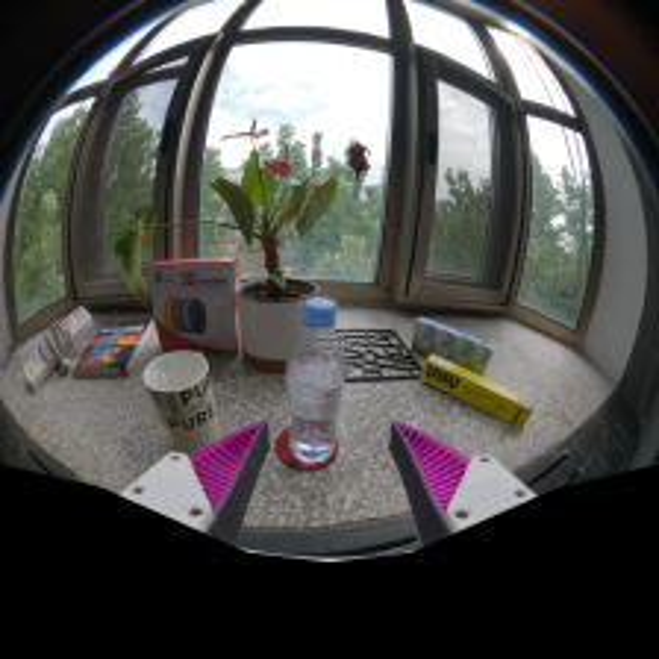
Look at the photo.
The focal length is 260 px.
* **the small bottle width:** 0.052 meters
